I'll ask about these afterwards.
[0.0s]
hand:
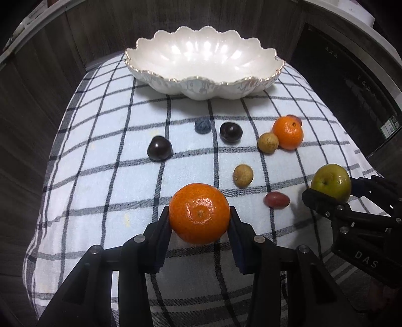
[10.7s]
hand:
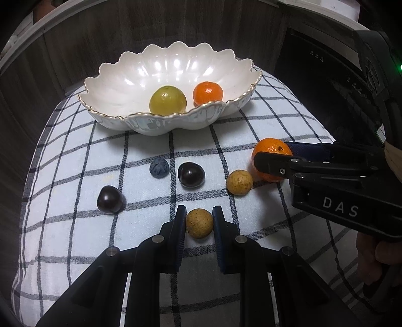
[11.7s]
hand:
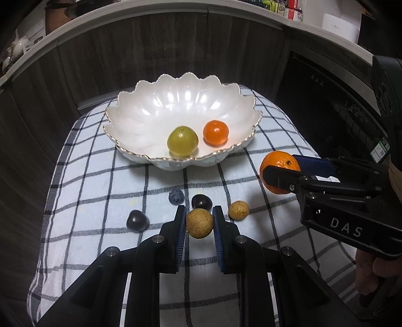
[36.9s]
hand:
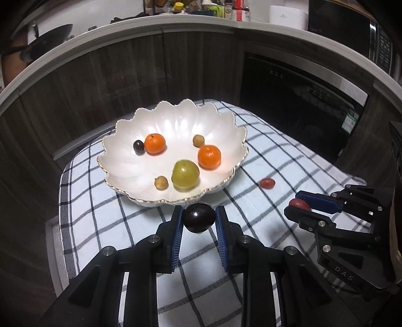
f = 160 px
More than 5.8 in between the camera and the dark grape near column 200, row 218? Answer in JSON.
{"answer": false}
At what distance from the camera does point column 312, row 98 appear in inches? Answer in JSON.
{"answer_in": 16.9}
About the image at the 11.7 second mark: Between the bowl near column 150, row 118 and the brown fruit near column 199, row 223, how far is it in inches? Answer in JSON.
{"answer_in": 10.9}
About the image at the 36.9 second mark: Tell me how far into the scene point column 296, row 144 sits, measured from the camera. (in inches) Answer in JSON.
{"answer_in": 13.8}
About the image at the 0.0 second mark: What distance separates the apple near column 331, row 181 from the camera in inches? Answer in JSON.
{"answer_in": 4.1}
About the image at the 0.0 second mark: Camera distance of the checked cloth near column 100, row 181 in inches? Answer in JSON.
{"answer_in": 6.3}
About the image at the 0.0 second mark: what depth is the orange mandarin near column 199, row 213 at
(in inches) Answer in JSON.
{"answer_in": 3.7}
